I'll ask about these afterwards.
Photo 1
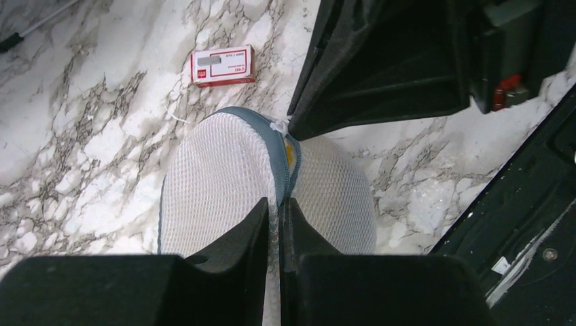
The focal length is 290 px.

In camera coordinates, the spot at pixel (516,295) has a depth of 10.8 inches.
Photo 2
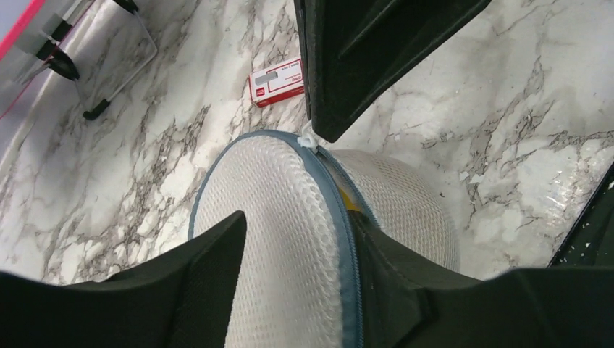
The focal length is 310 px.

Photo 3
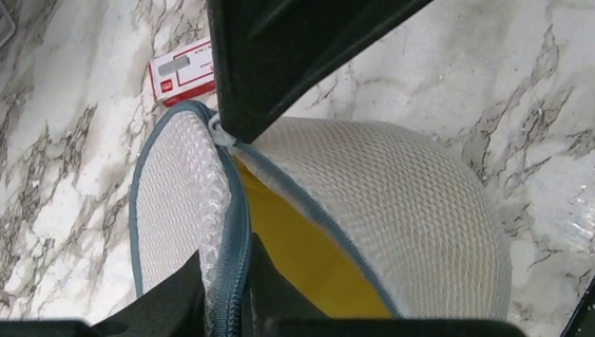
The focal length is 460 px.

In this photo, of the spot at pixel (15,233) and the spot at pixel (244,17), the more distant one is the spot at pixel (15,233).
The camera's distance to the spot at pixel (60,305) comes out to 14.2 inches.
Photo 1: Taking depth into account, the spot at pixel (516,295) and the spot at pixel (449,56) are 11.2 inches apart.
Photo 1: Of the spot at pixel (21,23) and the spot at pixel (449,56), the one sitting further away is the spot at pixel (21,23).
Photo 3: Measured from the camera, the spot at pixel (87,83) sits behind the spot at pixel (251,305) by 12.2 inches.
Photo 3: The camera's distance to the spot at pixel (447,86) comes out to 12.1 inches.
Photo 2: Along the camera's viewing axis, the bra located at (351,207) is 5.2 inches out.
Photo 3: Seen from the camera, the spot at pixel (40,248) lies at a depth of 14.8 inches.
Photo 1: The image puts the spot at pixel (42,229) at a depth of 14.2 inches.
